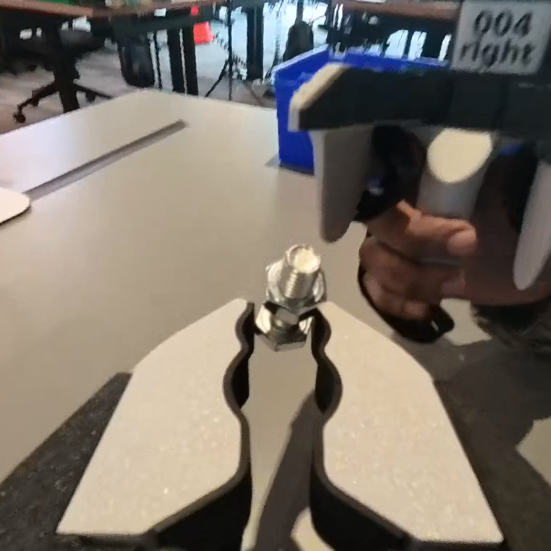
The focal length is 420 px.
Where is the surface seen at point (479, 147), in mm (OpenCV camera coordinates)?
(84, -50, 180)

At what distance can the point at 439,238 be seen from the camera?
18.8 cm

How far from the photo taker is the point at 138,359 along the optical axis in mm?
271

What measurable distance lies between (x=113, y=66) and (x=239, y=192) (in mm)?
4806

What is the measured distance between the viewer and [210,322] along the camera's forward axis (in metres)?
0.11

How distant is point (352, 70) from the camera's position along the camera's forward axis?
0.417 feet

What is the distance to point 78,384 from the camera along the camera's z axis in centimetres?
25.2

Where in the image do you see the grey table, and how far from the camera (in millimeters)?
[29,324], 296 millimeters

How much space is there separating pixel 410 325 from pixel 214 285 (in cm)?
15.5

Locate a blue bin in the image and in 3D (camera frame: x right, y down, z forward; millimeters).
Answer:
(295, 146), at (27, -153, 554)

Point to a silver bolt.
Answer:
(280, 327)

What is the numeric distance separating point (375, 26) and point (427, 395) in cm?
200.1

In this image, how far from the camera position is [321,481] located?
2.63 inches

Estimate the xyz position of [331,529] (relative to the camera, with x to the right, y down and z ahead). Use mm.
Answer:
(10, 45, 67)

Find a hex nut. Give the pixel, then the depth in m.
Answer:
(274, 283), 0.114 m

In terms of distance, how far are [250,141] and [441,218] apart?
1.602 ft

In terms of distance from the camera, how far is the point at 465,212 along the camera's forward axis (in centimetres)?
19.1

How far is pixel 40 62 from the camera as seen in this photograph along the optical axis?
2.75 meters
